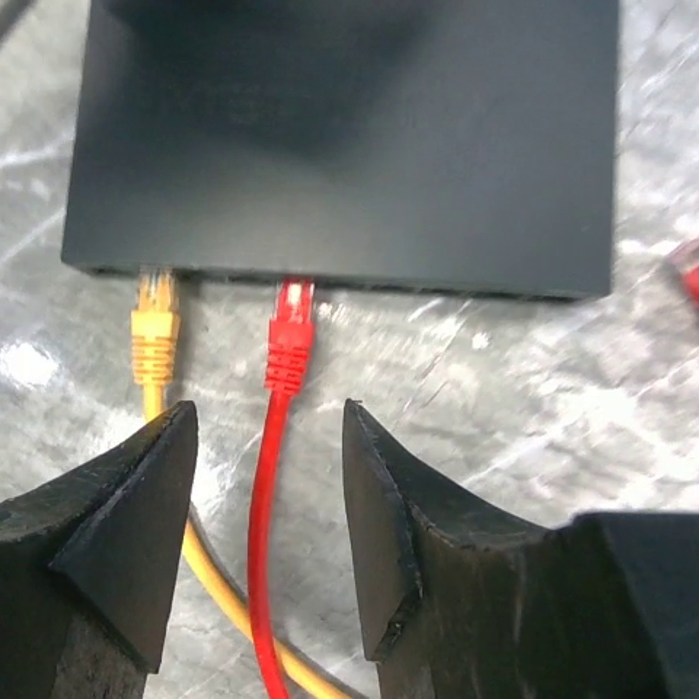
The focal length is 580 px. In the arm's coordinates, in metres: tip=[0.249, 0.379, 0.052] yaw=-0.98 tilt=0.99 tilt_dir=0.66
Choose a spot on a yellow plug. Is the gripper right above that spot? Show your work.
Yellow plug: pixel (153, 313)
Where the gripper would land: (281, 416)
Error right in the image ≈ -0.038 m
Error up in the image ≈ 0.031 m
Image right, in the arm's axes = (cos(yaw), sin(yaw)) = (cos(-0.98), sin(-0.98)) = (0.557, -0.830)
Image up, in the arm's axes = (-sin(yaw), cos(yaw)) = (0.830, 0.557)
Move = error right · image right + error up · image up = -0.038 · (0.557, -0.830) + 0.031 · (0.830, 0.557) = (0.005, 0.049) m
Target = tip + move = (0.249, 0.379) + (0.005, 0.049) = (0.254, 0.428) m
Distance to move = √(0.005² + 0.049²) = 0.049 m
Lined up (within 0.02 m)? 0.049 ≥ 0.02, so no
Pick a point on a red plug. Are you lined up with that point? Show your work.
Red plug: pixel (291, 328)
Where the gripper would land: (281, 416)
Error right in the image ≈ 0.004 m
Error up in the image ≈ 0.026 m
Image right, in the arm's axes = (cos(yaw), sin(yaw)) = (cos(-0.98), sin(-0.98)) = (0.557, -0.830)
Image up, in the arm's axes = (-sin(yaw), cos(yaw)) = (0.830, 0.557)
Move = error right · image right + error up · image up = 0.004 · (0.557, -0.830) + 0.026 · (0.830, 0.557) = (0.024, 0.011) m
Target = tip + move = (0.249, 0.379) + (0.024, 0.011) = (0.273, 0.390) m
Distance to move = √(0.024² + 0.011²) = 0.026 m
Lined up (within 0.02 m)? 0.026 ≥ 0.02, so no
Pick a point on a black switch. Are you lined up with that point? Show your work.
Black switch: pixel (350, 131)
Where the gripper would land: (281, 416)
Error right in the image ≈ 0.022 m
Error up in the image ≈ 0.081 m
Image right, in the arm's axes = (cos(yaw), sin(yaw)) = (cos(-0.98), sin(-0.98)) = (0.557, -0.830)
Image up, in the arm's axes = (-sin(yaw), cos(yaw)) = (0.830, 0.557)
Move = error right · image right + error up · image up = 0.022 · (0.557, -0.830) + 0.081 · (0.830, 0.557) = (0.079, 0.027) m
Target = tip + move = (0.249, 0.379) + (0.079, 0.027) = (0.328, 0.406) m
Distance to move = √(0.079² + 0.027²) = 0.083 m
Lined up (within 0.02 m)? 0.083 ≥ 0.02, so no
